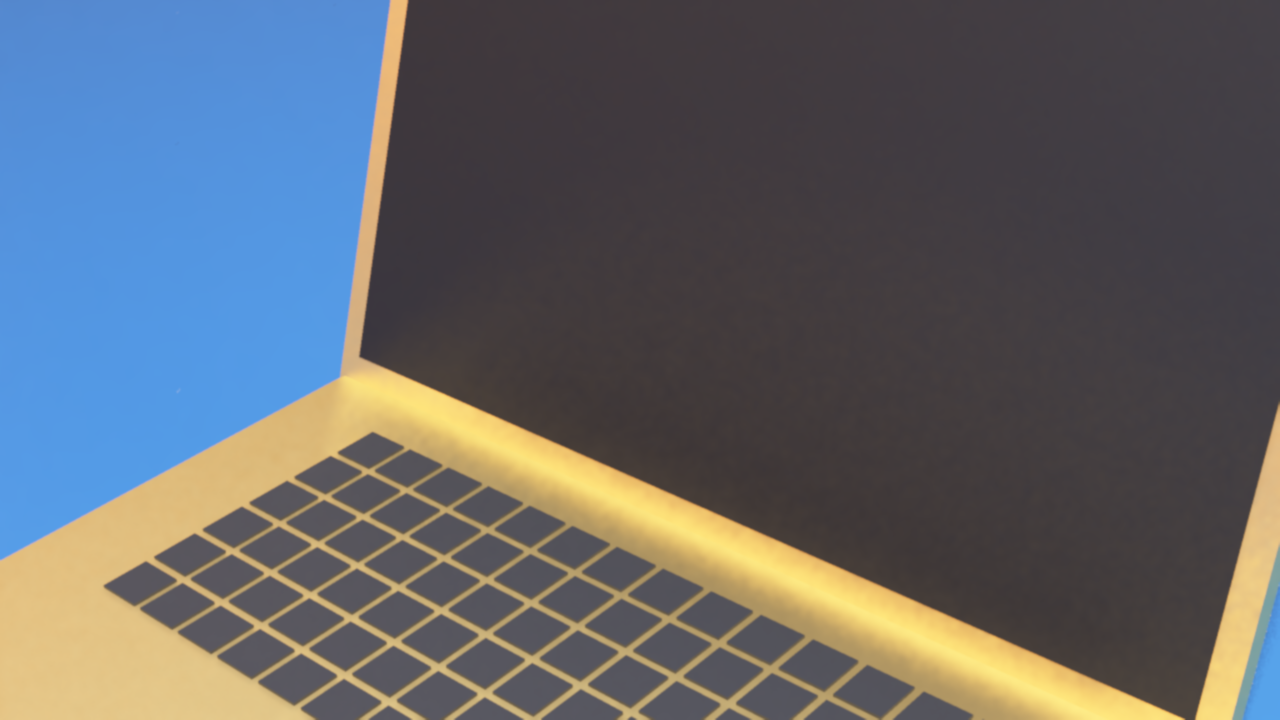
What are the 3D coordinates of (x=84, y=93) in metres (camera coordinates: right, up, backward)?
(-0.288, 0.138, -1.003)

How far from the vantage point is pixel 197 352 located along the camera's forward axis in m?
0.752

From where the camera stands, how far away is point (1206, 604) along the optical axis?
1.627 feet

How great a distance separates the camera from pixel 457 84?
653 millimetres

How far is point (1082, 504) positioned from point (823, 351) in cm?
9.1

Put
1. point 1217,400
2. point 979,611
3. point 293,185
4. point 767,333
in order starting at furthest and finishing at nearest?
point 293,185, point 767,333, point 979,611, point 1217,400

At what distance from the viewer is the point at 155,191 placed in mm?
888

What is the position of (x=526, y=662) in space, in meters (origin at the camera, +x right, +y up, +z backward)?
(-0.032, -0.087, -0.554)

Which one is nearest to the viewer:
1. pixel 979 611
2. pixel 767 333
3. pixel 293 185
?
pixel 979 611

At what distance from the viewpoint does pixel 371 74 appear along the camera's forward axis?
3.288 ft

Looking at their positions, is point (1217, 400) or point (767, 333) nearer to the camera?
point (1217, 400)

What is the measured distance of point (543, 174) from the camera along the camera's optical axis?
63.1 centimetres

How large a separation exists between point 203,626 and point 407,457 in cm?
10.3

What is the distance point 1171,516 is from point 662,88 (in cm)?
20.4

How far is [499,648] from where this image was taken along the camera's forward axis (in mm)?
558

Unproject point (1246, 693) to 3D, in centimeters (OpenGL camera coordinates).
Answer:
(15.6, -8.6, -49.8)

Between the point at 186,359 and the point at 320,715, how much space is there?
248 millimetres

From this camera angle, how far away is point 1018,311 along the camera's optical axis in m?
0.523

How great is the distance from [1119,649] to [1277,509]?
0.195 ft

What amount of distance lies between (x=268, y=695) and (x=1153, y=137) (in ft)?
0.938

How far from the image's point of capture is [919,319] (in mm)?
544

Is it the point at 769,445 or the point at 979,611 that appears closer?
the point at 979,611
